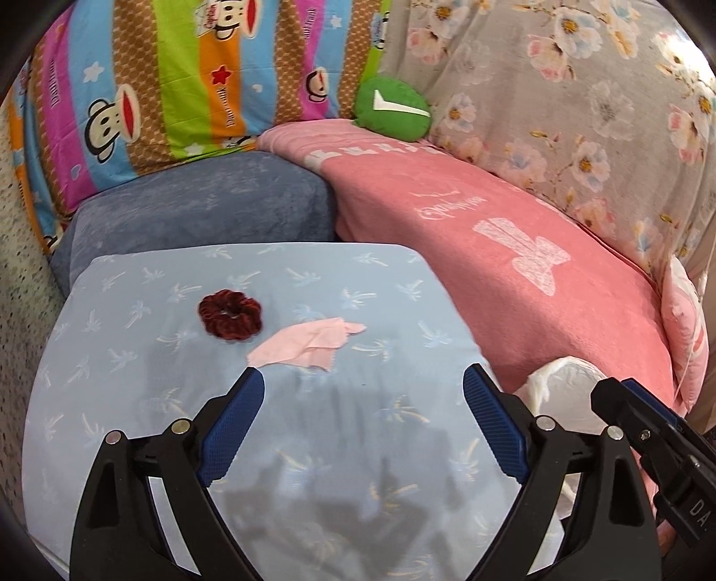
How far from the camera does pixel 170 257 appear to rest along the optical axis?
37.9cm

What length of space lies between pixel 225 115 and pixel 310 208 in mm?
457

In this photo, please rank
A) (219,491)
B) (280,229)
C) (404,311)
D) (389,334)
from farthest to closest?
(280,229)
(404,311)
(389,334)
(219,491)

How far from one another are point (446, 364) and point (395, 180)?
481mm

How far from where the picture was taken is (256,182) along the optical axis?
25.73 inches

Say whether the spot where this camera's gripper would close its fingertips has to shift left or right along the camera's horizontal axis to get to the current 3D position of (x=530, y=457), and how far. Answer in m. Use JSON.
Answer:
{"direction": "right", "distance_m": 0.049}

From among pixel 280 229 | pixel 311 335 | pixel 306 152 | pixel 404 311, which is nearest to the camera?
pixel 311 335

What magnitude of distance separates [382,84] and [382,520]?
136.7 cm

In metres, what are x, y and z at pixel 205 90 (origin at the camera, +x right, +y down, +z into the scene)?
(-0.472, -0.601, 0.550)

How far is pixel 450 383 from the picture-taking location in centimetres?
31.1

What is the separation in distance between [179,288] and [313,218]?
46.5 centimetres

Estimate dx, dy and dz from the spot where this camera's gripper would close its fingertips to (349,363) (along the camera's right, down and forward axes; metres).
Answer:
(-0.017, 0.047, 0.179)

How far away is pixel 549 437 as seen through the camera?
6.0cm

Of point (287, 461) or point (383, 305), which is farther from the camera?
point (383, 305)

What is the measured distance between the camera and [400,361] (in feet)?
1.061

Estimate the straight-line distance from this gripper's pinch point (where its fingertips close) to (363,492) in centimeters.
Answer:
16.7

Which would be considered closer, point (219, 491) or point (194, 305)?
point (219, 491)

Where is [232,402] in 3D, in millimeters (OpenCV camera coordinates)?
(-47, 39, 84)

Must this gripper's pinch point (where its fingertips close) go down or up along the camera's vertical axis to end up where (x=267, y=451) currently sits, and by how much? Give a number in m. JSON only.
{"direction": "down", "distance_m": 0.116}

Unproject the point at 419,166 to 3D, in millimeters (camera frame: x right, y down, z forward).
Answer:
(169, -387, 777)

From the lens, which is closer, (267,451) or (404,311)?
(267,451)

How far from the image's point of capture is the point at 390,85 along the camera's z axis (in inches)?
38.07

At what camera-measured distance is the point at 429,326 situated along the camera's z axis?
37.4 centimetres

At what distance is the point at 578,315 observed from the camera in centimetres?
40.1

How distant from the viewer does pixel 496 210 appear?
0.650 meters

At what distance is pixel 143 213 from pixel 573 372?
917 mm

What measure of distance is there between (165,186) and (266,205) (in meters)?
0.328
